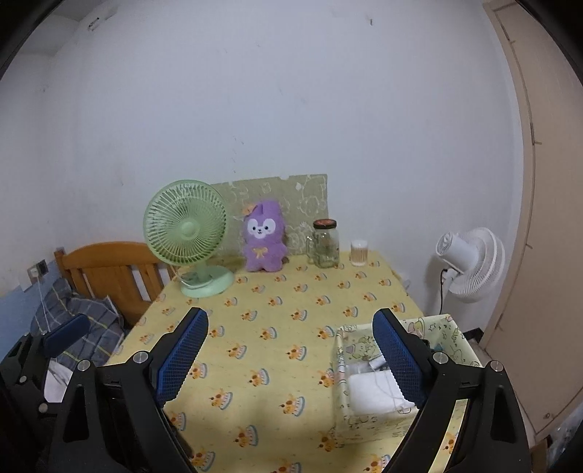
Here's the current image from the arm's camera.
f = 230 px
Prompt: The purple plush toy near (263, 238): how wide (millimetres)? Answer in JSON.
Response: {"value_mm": 128}

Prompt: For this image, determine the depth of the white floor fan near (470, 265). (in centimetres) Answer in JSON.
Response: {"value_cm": 59.5}

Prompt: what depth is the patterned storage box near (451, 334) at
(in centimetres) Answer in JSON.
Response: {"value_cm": 26.3}

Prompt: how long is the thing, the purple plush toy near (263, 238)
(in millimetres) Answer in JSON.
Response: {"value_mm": 224}

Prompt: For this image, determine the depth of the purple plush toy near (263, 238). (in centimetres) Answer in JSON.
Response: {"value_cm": 67.5}

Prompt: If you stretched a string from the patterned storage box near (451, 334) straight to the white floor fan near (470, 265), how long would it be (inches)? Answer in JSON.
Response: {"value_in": 20.2}

